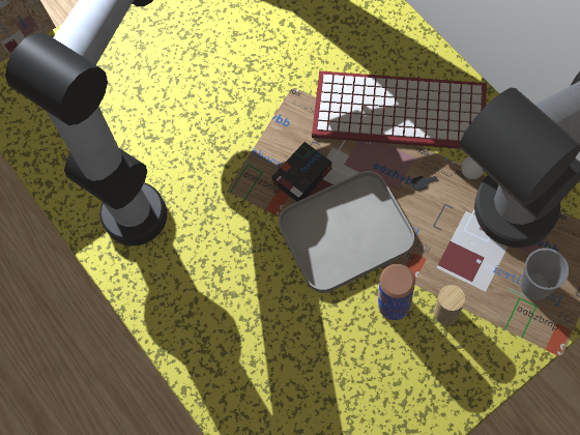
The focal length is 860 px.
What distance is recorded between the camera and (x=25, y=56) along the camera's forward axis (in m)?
1.05

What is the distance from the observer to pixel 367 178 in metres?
1.47

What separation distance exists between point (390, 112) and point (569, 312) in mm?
455

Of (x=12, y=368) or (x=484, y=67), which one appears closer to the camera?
(x=12, y=368)

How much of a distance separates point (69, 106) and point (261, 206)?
48.3 cm

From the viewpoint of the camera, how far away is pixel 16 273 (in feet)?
7.11

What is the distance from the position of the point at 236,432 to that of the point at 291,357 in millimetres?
141

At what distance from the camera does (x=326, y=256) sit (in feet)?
4.67

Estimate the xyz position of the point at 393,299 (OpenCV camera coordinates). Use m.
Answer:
(0.153, 0.122, 1.269)

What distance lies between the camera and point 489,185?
1414mm

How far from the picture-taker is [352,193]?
4.799ft

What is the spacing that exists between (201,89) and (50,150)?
11.22 inches

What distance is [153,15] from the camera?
163.1 cm

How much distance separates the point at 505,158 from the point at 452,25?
1.25 meters

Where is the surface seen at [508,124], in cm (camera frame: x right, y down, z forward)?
(27.2, -11.6, 105.9)

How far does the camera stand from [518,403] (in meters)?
1.95

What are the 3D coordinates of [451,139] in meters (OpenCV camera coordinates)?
(0.278, -0.135, 1.471)

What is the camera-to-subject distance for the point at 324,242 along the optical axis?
1433 mm

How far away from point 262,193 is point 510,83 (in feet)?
3.14
